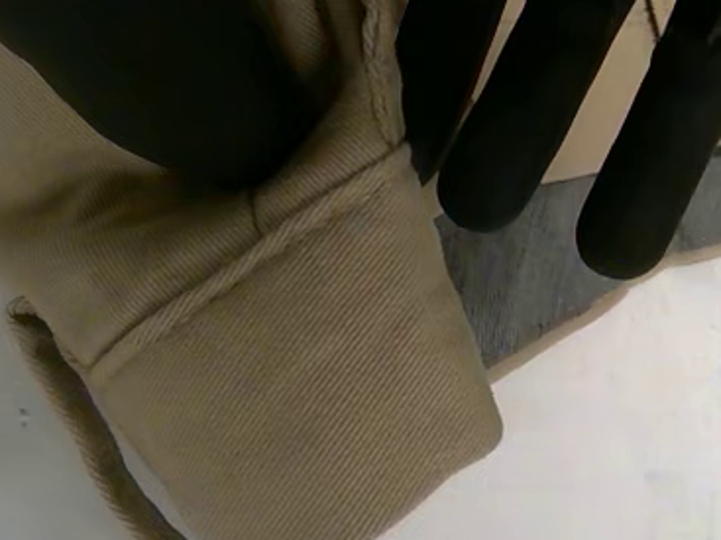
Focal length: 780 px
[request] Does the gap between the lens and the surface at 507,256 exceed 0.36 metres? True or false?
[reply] false
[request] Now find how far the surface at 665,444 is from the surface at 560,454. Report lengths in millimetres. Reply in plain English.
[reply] A straight line from the surface at 560,454 to the surface at 665,444 would be 36 millimetres long.
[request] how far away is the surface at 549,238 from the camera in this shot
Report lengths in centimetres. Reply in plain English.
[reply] In this image, the depth of the surface at 549,238 is roughly 19.0 centimetres.
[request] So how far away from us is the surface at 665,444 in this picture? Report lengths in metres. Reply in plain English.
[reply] In this image, the depth of the surface at 665,444 is roughly 0.201 metres.
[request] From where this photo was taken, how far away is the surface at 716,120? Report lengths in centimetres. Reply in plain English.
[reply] Looking through the camera, the surface at 716,120 is about 11.6 centimetres away.
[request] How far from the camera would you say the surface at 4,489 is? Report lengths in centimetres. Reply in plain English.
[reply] Measured from the camera, the surface at 4,489 is 12.8 centimetres away.
